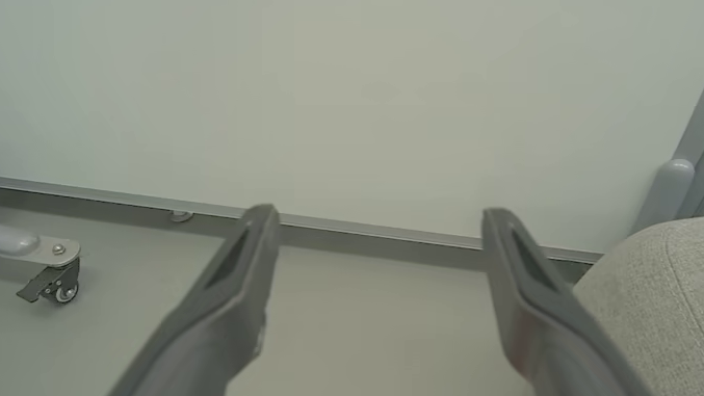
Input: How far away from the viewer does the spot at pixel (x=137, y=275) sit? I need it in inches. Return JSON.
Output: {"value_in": 28.7}
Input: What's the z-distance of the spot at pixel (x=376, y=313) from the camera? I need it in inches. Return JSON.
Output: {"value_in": 27.0}
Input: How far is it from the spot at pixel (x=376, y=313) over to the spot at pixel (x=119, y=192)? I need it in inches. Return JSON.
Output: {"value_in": 16.2}
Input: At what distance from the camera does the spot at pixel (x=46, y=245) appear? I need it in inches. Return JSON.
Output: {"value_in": 26.2}
